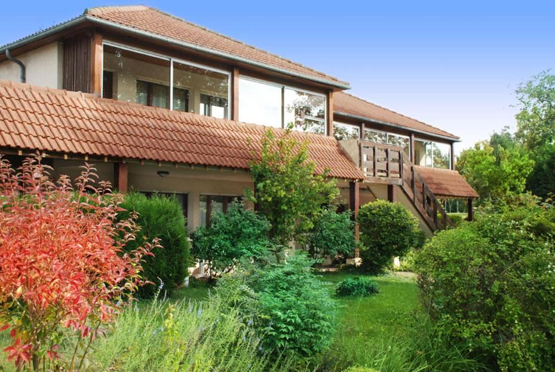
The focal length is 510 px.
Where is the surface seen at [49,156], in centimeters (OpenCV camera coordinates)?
(-477, -61, 1058)

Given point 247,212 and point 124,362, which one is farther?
point 247,212

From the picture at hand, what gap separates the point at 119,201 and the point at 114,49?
9.58 m

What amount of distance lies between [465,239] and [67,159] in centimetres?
906

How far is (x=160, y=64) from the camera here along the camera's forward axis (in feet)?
47.9

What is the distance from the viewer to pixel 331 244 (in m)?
15.1

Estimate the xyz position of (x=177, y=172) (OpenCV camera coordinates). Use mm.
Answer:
(-2769, -373, 14047)

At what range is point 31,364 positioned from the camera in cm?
412

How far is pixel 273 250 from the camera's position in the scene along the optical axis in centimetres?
1169

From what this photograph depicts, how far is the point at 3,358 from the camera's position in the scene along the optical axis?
434 cm

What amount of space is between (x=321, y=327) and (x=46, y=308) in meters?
2.77

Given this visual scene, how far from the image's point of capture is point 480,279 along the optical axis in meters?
5.91

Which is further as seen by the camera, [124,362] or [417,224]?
[417,224]

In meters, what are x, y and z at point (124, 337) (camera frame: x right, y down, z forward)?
(-1.41, 1.39, 4.68)

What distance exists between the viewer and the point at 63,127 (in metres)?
10.8

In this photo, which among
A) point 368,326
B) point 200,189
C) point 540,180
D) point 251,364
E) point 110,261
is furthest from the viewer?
point 540,180

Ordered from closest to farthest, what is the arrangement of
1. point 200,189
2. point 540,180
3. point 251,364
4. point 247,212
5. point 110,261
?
point 110,261 → point 251,364 → point 247,212 → point 200,189 → point 540,180

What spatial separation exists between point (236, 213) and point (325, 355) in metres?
7.15

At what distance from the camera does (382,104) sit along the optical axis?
28359mm

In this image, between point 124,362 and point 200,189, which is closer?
point 124,362

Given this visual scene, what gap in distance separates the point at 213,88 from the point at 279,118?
2.47 m

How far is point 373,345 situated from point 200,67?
10.8m

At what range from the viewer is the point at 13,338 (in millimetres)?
3561
